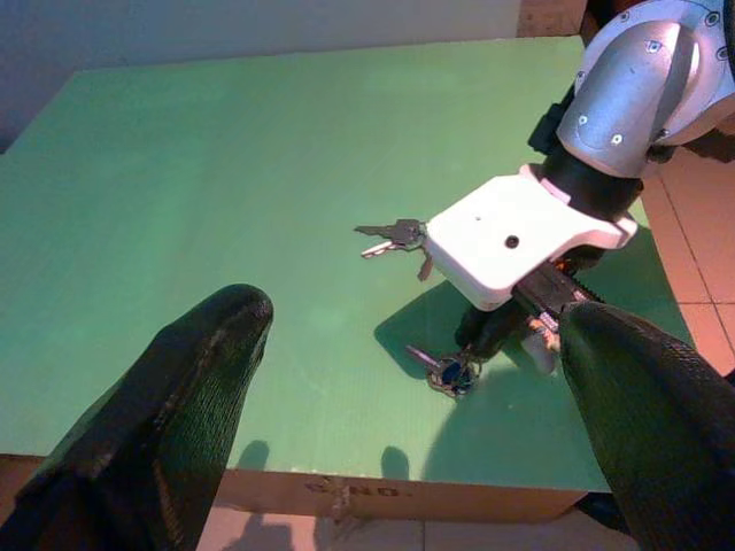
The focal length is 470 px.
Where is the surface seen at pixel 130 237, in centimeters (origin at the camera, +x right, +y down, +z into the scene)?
(-18.7, -3.2, 36.1)

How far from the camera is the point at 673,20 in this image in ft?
0.554

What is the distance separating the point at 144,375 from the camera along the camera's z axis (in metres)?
0.065

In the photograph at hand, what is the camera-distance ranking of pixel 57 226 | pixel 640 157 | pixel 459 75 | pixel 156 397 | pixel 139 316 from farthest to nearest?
pixel 459 75 → pixel 57 226 → pixel 139 316 → pixel 640 157 → pixel 156 397

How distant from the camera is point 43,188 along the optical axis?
0.411 meters

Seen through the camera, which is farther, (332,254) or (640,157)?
(332,254)

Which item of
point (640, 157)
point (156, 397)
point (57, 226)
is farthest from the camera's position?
point (57, 226)

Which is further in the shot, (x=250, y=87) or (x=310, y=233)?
(x=250, y=87)

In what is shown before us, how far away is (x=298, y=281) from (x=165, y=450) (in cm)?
25.8

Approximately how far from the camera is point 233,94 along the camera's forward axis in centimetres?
47.0

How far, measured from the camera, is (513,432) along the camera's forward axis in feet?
0.822

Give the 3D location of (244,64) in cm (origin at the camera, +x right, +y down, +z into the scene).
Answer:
(-13.7, -23.2, 50.2)

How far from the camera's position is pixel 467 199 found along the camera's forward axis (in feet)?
0.648

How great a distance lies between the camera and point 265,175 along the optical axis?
15.33 inches

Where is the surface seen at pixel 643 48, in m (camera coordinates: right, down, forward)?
(0.103, -0.087, 0.173)

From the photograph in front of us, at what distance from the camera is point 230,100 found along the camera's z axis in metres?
0.465

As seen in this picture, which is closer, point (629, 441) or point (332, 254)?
point (629, 441)

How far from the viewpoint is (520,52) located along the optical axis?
477 mm

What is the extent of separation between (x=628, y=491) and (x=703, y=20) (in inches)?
6.82

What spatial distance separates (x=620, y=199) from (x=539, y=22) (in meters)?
0.375

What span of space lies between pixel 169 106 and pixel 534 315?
17.29 inches

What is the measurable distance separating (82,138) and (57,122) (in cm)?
5.2

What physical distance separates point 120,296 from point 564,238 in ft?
0.955
